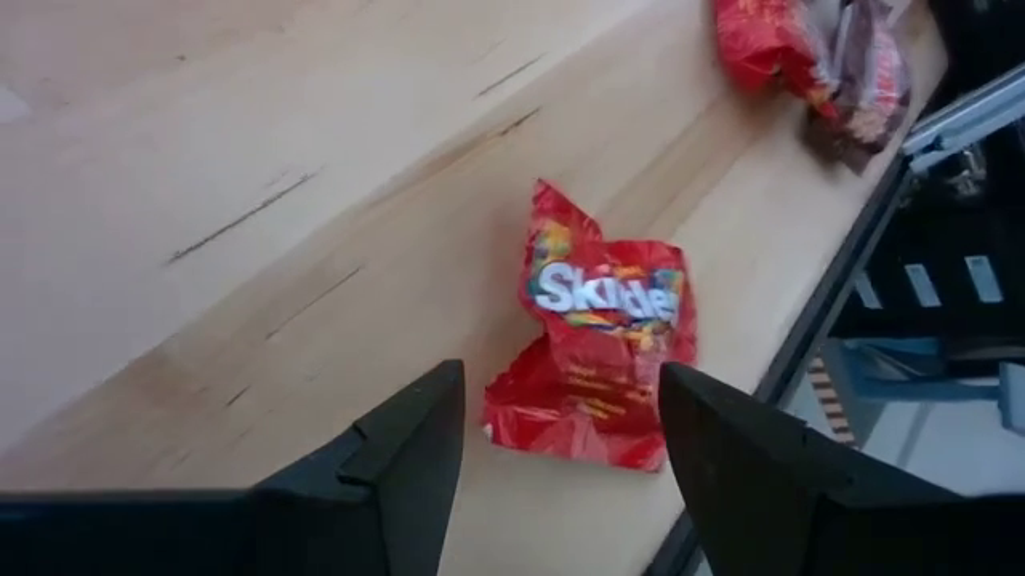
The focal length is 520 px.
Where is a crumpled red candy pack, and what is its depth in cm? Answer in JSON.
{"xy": [607, 343], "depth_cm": 13.9}
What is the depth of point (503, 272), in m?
0.14
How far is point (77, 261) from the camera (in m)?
0.10
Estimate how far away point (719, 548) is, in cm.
8.1
